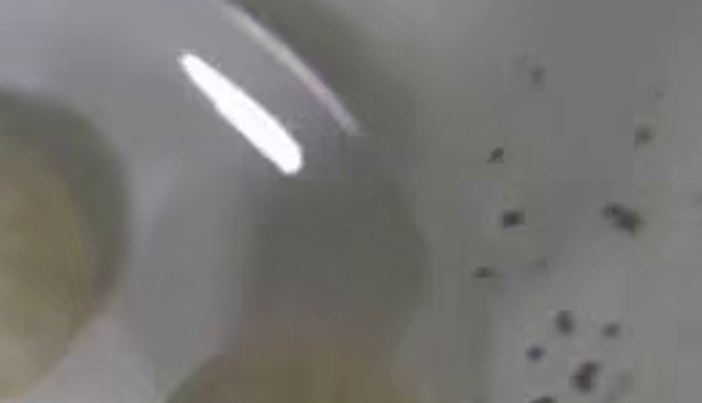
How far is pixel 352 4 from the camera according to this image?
1.085ft

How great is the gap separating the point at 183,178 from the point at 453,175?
3.99 inches

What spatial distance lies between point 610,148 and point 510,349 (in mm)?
86

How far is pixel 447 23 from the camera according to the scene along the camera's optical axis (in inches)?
13.39

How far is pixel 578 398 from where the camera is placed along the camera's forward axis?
0.34 metres

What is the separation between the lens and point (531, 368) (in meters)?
0.34

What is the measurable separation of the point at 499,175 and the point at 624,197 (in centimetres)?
5.1

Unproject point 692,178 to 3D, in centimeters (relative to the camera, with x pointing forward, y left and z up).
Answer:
(36.3, -13.0, 0.8)

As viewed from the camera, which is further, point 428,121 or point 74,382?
point 428,121

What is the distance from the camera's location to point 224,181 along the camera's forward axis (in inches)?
11.84

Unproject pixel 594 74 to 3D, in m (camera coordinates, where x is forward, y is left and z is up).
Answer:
(0.355, -0.090, 0.047)

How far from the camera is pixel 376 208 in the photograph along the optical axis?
12.61 inches

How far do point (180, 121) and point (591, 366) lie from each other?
18.1 centimetres

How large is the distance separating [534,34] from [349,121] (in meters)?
0.08

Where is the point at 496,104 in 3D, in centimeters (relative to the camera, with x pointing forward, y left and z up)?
(34.3, -5.2, 3.5)

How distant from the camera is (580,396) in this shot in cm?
34.5

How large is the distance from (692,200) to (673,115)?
1.31 inches

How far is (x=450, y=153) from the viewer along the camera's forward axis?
33.7 cm

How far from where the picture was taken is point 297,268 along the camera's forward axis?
0.31 metres
